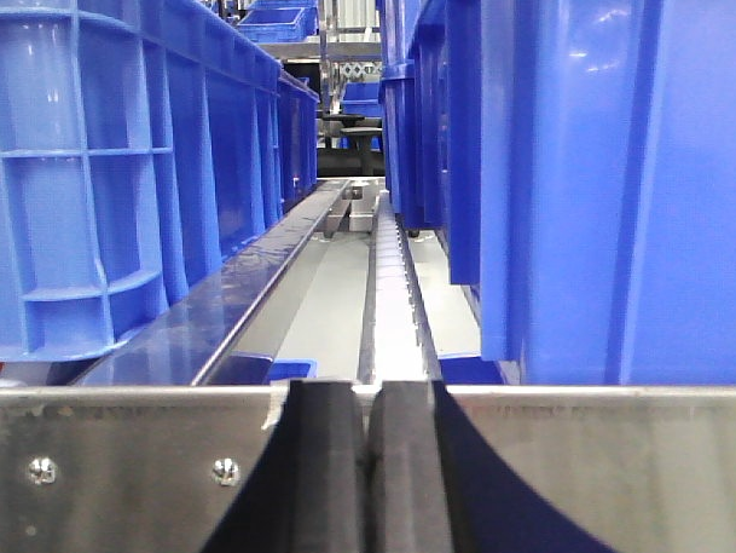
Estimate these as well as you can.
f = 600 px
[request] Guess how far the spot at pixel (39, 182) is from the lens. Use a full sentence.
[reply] Along the camera's viewing axis, the spot at pixel (39, 182) is 23.0 cm out.
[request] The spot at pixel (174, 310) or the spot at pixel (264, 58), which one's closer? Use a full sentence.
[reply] Of the spot at pixel (264, 58) and the spot at pixel (174, 310), the camera is closer to the spot at pixel (174, 310).
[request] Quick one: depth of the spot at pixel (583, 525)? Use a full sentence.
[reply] The camera sees the spot at pixel (583, 525) at a depth of 18.3 cm.
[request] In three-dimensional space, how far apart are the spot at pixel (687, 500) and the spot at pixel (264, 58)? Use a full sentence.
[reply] The distance of the spot at pixel (687, 500) from the spot at pixel (264, 58) is about 46.4 cm.
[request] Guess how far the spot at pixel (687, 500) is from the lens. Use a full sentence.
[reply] The estimated depth of the spot at pixel (687, 500) from the camera is 18.9 cm.
